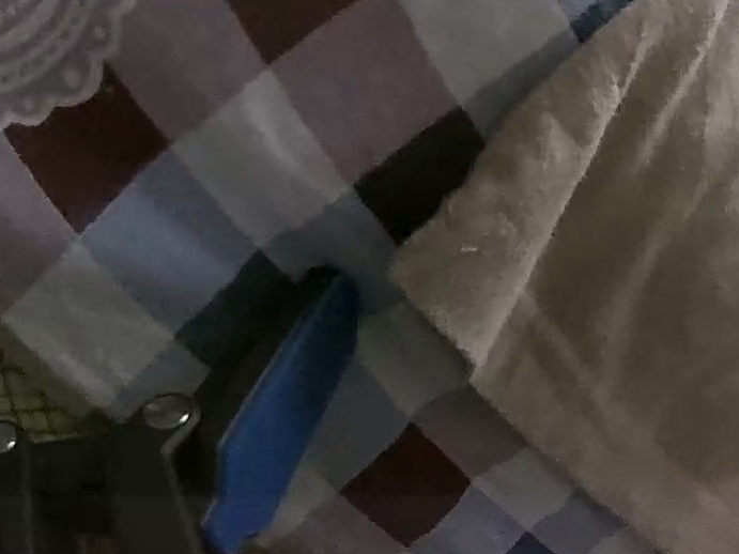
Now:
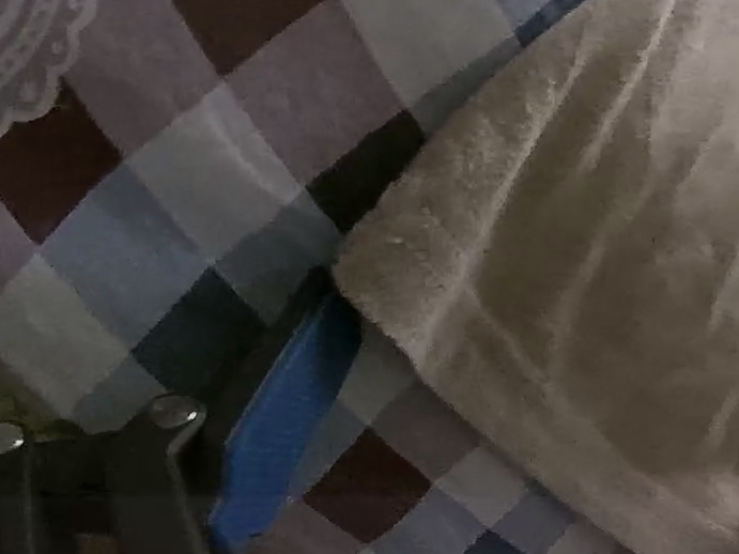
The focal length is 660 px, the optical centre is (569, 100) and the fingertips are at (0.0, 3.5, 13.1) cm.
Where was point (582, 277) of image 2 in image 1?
[636, 280]
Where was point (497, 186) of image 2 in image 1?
[567, 187]
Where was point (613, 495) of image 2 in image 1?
[658, 502]
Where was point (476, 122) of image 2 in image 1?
[543, 121]
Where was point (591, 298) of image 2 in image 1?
[645, 302]
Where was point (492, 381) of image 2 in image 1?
[544, 386]
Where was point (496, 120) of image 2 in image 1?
[564, 119]
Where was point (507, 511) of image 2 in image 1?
[547, 515]
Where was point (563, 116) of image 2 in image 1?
[623, 112]
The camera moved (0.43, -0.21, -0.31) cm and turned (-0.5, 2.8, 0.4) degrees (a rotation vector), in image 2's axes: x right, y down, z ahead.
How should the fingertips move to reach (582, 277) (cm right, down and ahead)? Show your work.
Match in image 1: (636, 280)
Lens distortion: small
Corrected for the turn = (636, 280) rotated by (0.5, -2.8, -0.4) degrees = (605, 273)
Disparity in x = 605 - 582 = 23 px
Pixels from centre = 605 - 569 = 36 px
Depth = (focal length * move right - pixels from centre * move ahead) / disparity = (660 * 0.43 - 36 * (-0.31)) / 23 = (283.8 - (-11.16)) / 23 = 294.96 / 23 = 12.8 cm
Right of the camera = (x - centre x) * depth / focal length = (582 - 569) * 12.8 / 660 = 0.3 cm
Down from the camera = (y - centre y) * depth / focal length = (277 - 100) * 12.8 / 660 = 3.4 cm
Offset = (right, down, depth) - fingertips = (0.3, 3.4, 12.8) - (0.0, 3.5, 13.1) = (0.3, -0.1, -0.3) cm
Would the fingertips close on that exact spot? yes
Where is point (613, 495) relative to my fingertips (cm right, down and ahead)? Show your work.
Match in image 1: (658, 502)
Lens distortion: too large to triangulate
Estimated depth ≈ 15.4 cm
Right of the camera ≈ 1.2 cm
Down from the camera ≈ 10.6 cm
Offset = (right, down, depth) - fingertips = (1.2, 10.6, 15.4) - (0.0, 3.5, 13.1) = (1.2, 7.1, 2.3) cm
Would the fingertips close on that exact spot? no
